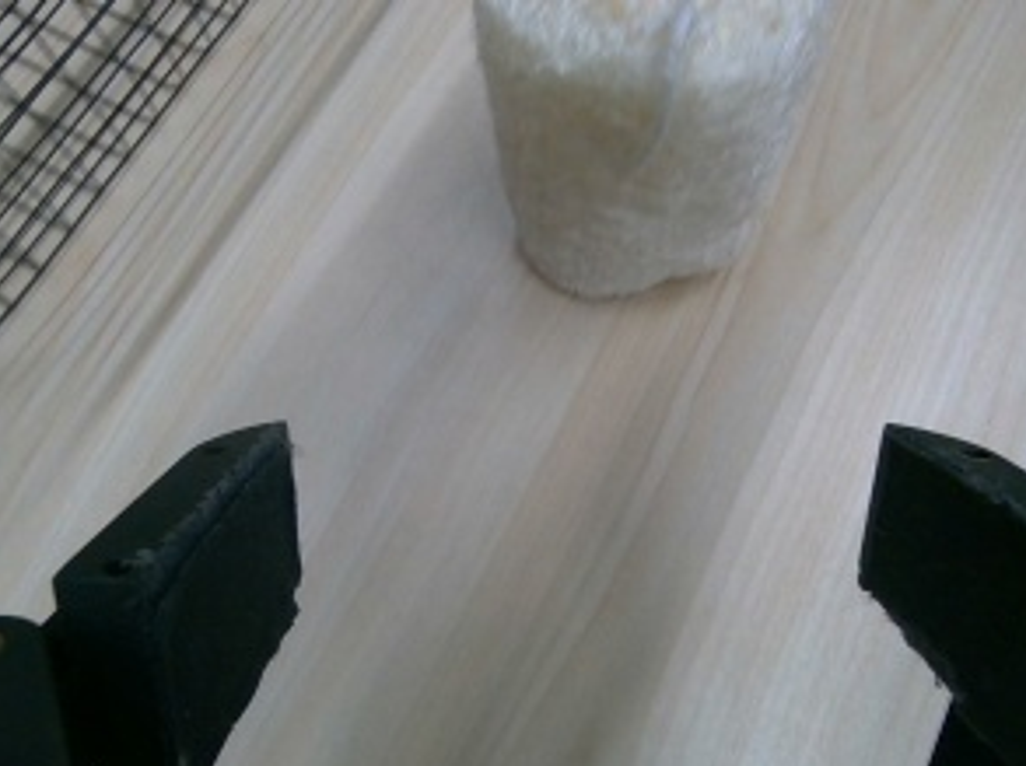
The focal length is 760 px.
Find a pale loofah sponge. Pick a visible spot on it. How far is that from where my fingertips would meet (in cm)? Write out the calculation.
Where the fingertips would meet: at (579, 470), depth ≈ 11.4 cm
Pale loofah sponge: at (646, 89), depth ≈ 11.7 cm
Forward = object depth - fingertip depth = 11.7 - 11.4 = 0.3 cm
Right of the fingertips ≈ 1.1 cm
Down from the fingertips ≈ -5.9 cm
Distance = √(forward² + right² + down²) = √(0.3² + 1.1² + (-5.9)²) = 6.0 cm
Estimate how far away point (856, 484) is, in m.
0.183
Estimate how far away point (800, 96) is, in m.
0.135
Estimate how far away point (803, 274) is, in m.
0.198
